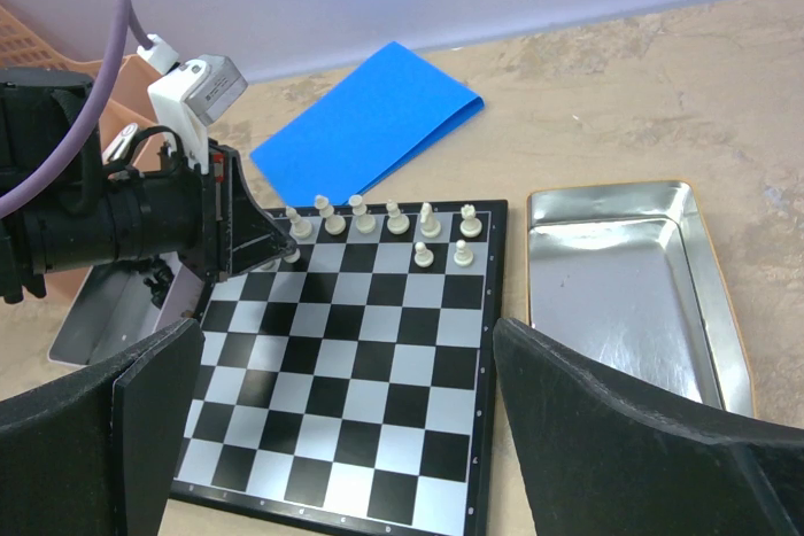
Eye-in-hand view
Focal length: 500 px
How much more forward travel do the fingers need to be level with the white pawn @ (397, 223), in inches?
Approximately 9.3 inches.
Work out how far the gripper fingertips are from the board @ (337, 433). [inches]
I estimate 9.5 inches.
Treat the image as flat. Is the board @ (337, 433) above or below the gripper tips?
In the image, the board @ (337, 433) is below the gripper tips.
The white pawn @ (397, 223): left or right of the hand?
Right, that's it.
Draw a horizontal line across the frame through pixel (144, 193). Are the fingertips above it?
No.
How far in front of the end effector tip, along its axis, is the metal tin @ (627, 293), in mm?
141 millimetres along the approach axis.
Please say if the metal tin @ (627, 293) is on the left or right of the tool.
From what I can see, right.
